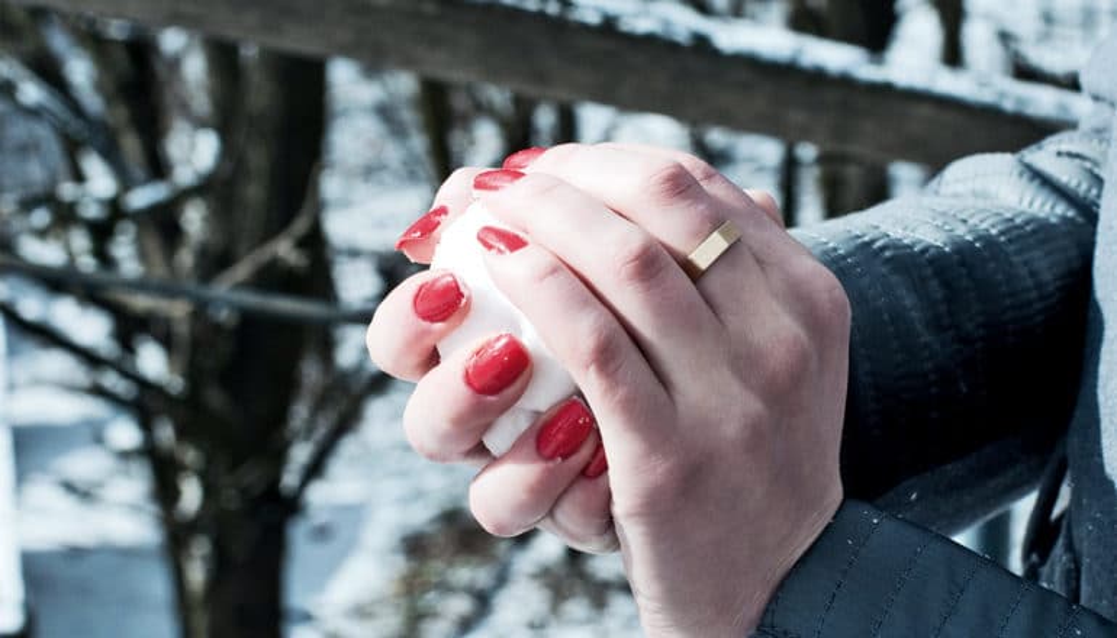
distance camera to point column 946, row 282 - 0.841 m
distance from camera to the snowball @ column 495, row 324 - 0.683 m
closest to lens, point column 1068, row 369 or point column 895, row 548 - point column 895, row 548
estimated depth of point column 924, row 503 - 0.853 m
d(point column 946, row 282, the snowball @ column 495, row 324) - 0.236 m
